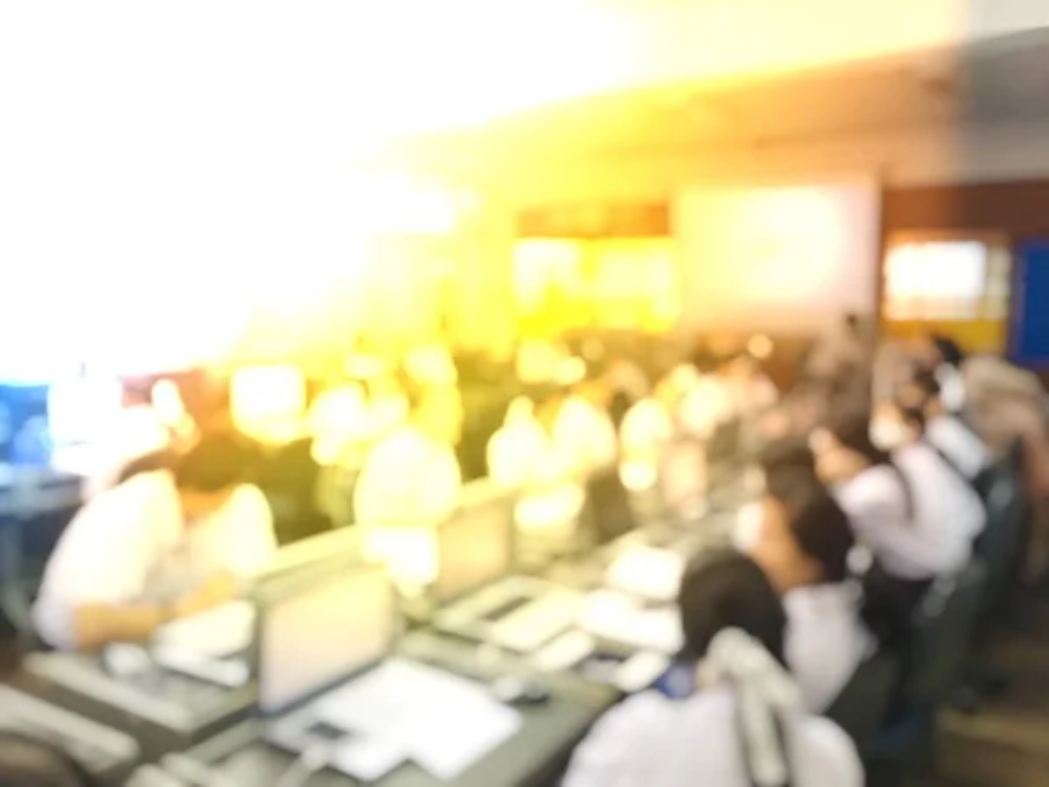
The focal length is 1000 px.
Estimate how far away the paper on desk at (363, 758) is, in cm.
163.2
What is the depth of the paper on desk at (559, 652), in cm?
212.9
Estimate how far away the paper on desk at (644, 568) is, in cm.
268.8
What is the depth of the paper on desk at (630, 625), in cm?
231.5
